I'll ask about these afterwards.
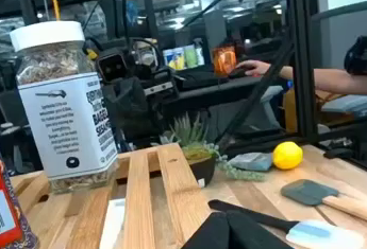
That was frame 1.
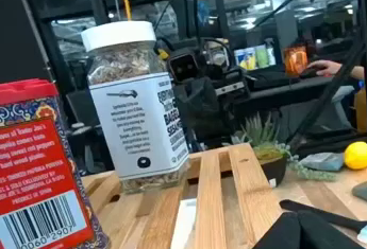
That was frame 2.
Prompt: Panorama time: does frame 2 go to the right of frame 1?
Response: No

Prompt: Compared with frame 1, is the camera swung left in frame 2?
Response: Yes

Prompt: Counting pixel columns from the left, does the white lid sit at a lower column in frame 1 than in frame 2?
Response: Yes

